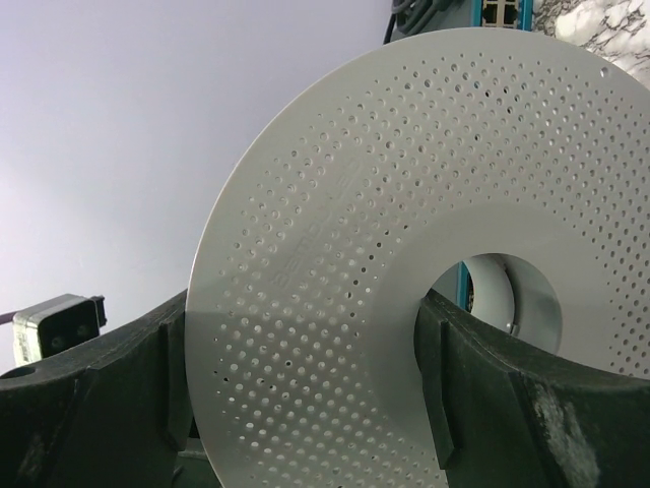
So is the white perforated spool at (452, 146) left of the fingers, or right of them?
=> right
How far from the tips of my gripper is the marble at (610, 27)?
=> 21.1 cm
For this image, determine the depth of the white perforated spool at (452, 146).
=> 11.6 cm
